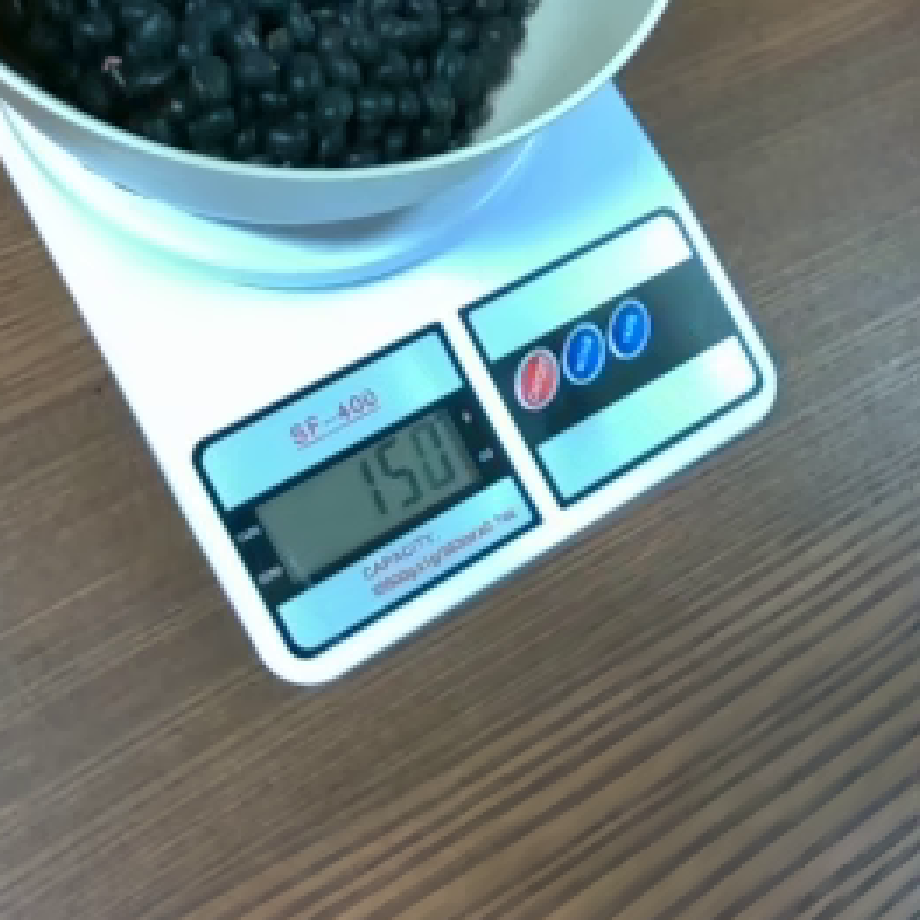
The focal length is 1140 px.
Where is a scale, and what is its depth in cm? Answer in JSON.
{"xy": [432, 376], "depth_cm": 27.6}
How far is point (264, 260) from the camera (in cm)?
26.0
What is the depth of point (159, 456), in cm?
25.6
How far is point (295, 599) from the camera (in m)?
0.258
